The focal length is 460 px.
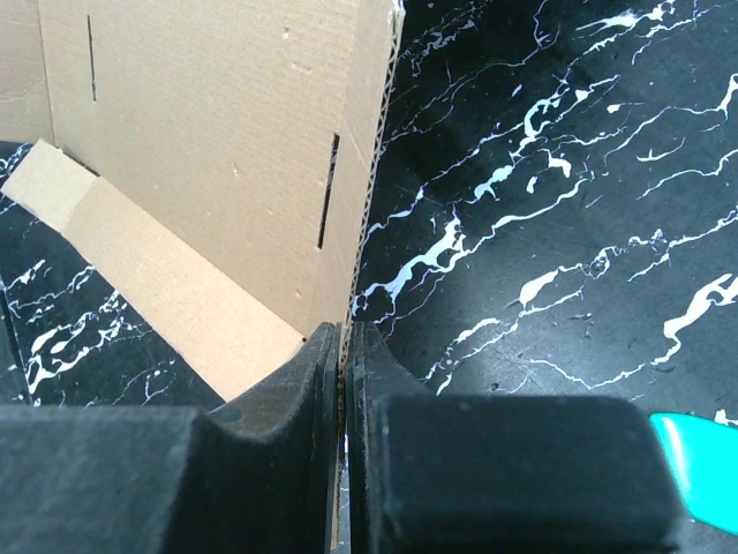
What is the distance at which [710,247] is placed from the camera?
0.237 m

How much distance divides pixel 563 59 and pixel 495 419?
32.2 cm

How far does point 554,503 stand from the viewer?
0.097 feet

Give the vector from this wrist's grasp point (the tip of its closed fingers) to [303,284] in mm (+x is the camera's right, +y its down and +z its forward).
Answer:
(-25, -15, 75)

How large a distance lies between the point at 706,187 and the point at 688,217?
2.0 cm

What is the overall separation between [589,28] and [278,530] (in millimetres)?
342

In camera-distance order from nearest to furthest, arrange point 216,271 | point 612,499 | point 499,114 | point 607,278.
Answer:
point 612,499
point 607,278
point 216,271
point 499,114

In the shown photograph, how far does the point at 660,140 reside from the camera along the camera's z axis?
0.852ft

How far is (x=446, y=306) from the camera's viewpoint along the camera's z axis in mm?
268

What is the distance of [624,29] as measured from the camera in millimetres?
285

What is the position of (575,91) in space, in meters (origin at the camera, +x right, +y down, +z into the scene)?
(0.130, -0.119, 0.283)

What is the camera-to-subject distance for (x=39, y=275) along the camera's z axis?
1.213 ft

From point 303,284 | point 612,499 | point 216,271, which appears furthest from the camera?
point 216,271

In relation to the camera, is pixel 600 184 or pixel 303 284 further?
pixel 600 184

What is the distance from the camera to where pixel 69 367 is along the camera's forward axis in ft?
1.097

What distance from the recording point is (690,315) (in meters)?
0.231

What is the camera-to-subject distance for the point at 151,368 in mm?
314

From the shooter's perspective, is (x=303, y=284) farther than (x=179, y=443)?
Yes

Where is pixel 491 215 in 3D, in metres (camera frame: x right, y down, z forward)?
(0.074, -0.040, 0.276)

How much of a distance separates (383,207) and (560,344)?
0.136 m

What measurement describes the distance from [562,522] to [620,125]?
0.297 m

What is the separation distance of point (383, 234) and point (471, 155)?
0.249 feet

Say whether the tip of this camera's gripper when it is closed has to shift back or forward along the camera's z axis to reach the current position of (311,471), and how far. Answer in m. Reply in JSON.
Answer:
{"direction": "back", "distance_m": 0.066}

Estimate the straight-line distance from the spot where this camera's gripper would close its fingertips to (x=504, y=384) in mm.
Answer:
133

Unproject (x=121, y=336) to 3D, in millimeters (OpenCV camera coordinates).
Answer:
(-181, 40, 329)

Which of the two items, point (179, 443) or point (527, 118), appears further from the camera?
point (527, 118)

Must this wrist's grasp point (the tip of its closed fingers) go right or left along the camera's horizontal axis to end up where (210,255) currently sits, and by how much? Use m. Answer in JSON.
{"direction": "left", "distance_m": 0.087}
